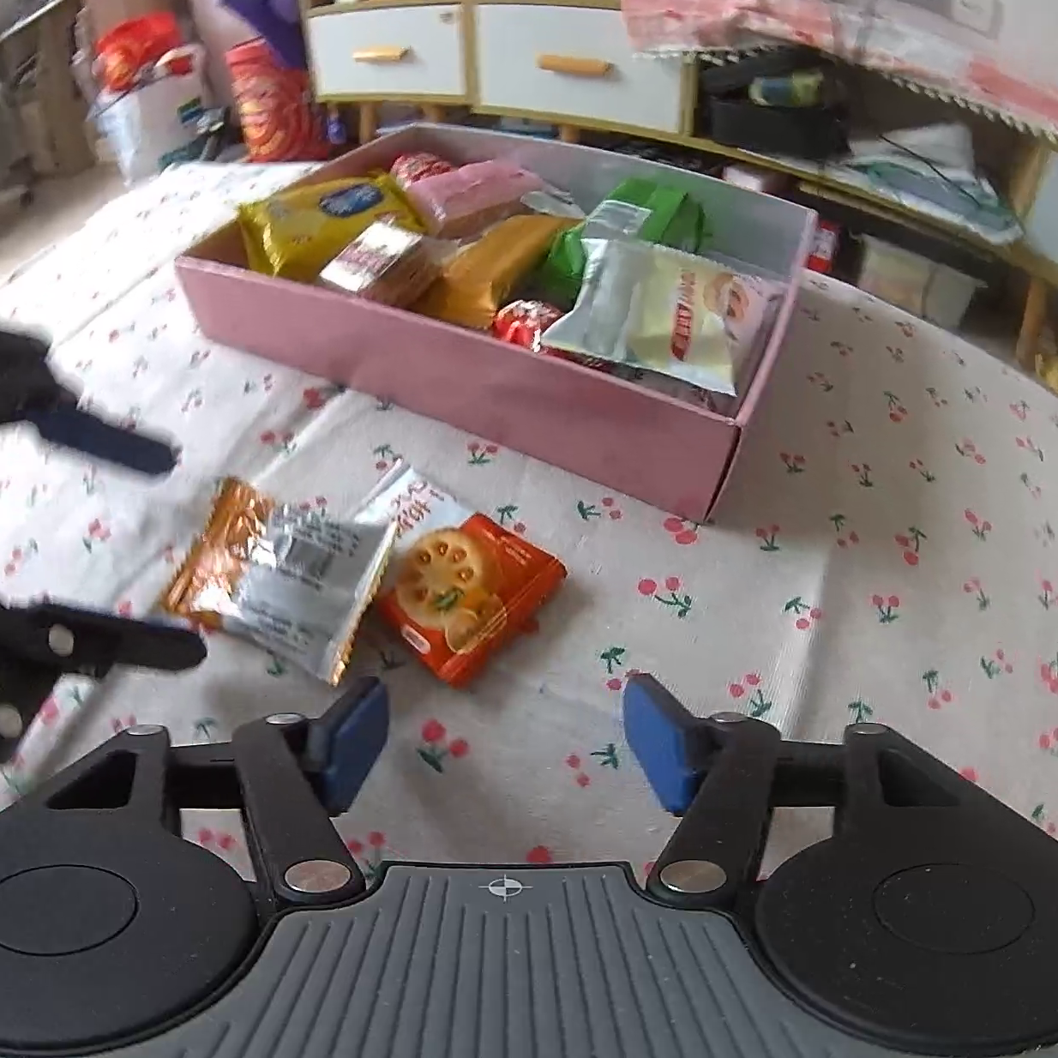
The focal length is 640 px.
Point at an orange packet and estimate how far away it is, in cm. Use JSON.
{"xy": [465, 584], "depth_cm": 18.0}
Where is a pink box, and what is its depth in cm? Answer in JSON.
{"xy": [665, 452], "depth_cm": 19.2}
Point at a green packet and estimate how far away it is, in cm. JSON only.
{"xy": [641, 208], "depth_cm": 25.5}
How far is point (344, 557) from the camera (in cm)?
17.7
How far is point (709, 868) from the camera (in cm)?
5.6
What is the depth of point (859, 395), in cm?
24.9
